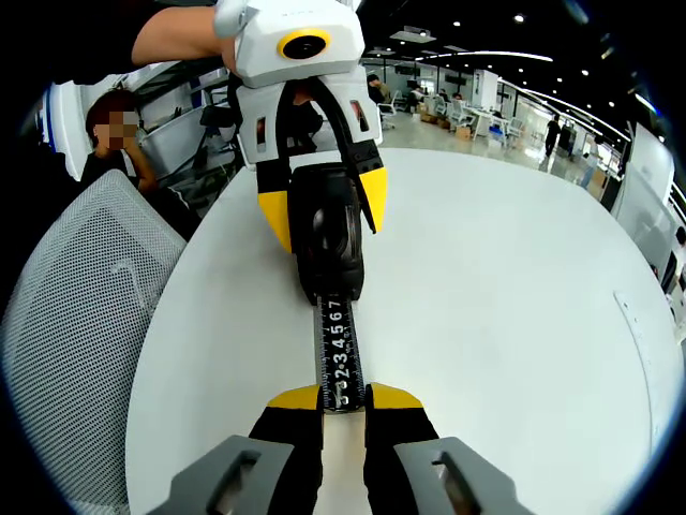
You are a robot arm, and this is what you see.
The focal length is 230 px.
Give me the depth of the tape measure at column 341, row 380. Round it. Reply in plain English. The z-distance from the camera to the tape measure at column 341, row 380 is 11 cm.
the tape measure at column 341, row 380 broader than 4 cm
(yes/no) No
